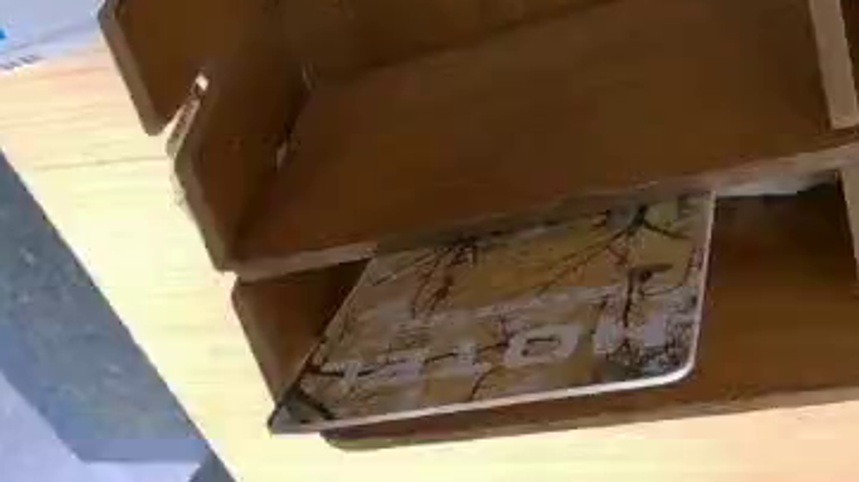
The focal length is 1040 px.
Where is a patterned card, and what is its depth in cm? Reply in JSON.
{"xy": [545, 313], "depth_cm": 13.6}
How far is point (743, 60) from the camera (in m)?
0.162
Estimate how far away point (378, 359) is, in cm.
14.3
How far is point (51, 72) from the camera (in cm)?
32.0
